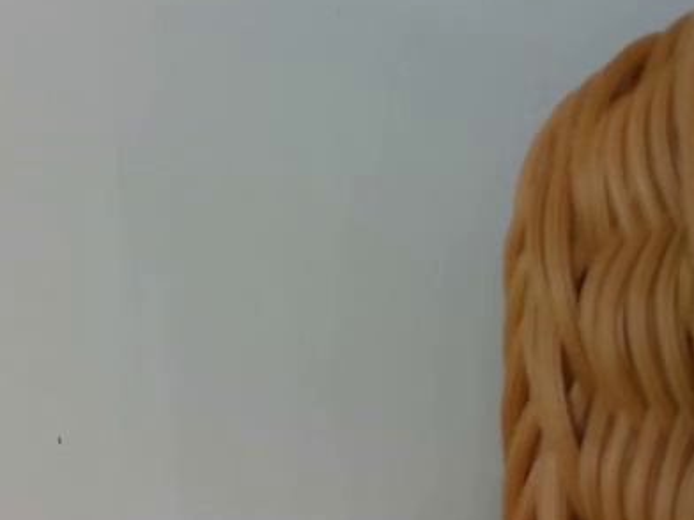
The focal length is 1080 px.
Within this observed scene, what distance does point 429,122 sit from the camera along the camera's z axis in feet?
0.816

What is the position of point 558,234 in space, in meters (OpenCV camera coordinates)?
(0.027, -0.003, 0.144)

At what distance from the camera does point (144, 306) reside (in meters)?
0.214

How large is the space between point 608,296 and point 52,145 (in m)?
0.120

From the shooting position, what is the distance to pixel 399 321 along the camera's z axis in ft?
0.788

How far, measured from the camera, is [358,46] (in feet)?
0.796

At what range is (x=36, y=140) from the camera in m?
0.207

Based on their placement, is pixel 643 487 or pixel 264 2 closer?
pixel 643 487

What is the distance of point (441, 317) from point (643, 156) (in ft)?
0.388

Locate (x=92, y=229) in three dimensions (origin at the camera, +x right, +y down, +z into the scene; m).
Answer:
(-0.050, -0.006, 0.211)

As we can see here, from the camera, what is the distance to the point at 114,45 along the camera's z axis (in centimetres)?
21.7

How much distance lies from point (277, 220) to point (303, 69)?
3.4 centimetres

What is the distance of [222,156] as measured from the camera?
225 mm

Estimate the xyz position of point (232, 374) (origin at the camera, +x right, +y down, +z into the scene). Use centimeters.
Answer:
(-2.3, 2.4, 22.2)

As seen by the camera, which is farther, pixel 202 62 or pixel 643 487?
pixel 202 62

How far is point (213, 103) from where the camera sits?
0.740 ft

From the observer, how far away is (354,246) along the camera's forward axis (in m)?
0.237

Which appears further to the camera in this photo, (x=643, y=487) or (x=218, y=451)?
(x=218, y=451)

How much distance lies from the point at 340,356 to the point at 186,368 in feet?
0.115

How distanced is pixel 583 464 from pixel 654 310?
21 mm

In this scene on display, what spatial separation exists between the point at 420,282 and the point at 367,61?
0.050m
